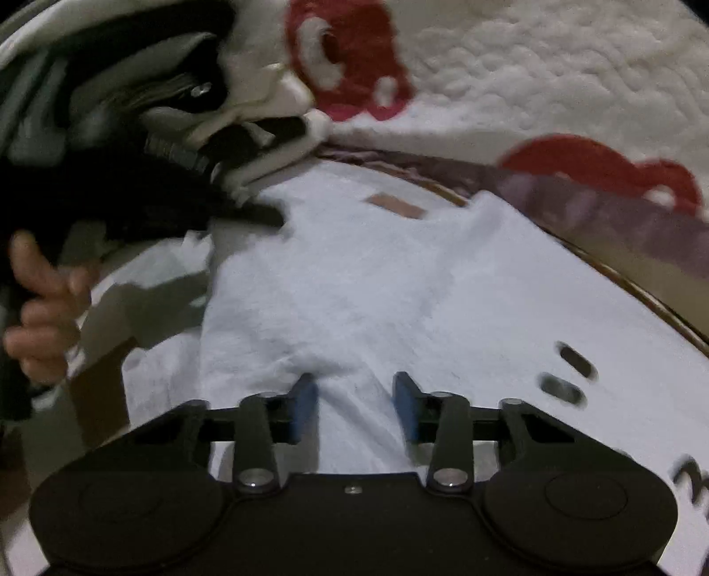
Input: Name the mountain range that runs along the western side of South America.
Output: The Andes
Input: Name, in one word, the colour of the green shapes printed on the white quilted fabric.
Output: Red
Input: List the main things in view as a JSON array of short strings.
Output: ["black gripper", "hand holding a black device", "white fabric with dark marks", "pile of folded fabric", "white quilted fabric with red shapes"]
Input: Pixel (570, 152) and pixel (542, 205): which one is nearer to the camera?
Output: pixel (570, 152)
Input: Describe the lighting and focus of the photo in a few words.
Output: Dim lighting, soft and blurry
